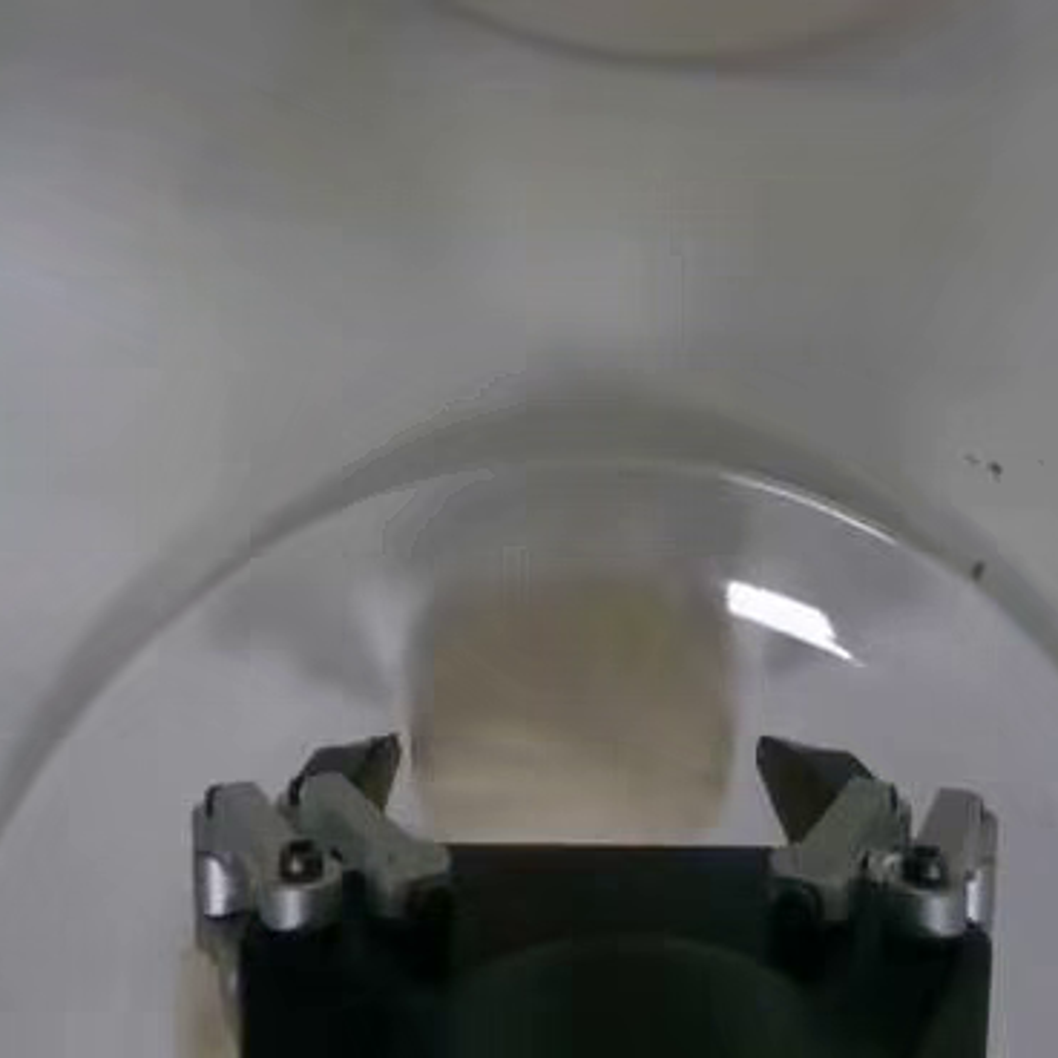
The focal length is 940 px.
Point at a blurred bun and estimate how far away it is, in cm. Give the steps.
Position in the image: (570, 694)
Edges: (409, 705), (734, 705)
Size in the image = 734 - 409 = 325 px
Real size ~ 8.5 cm
Distance from the camera = focal length * real size / size in the image = 940 * 8.5 / 325 = 24.6 cm
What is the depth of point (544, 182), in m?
0.268
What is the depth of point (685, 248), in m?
0.270
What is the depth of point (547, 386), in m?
0.262
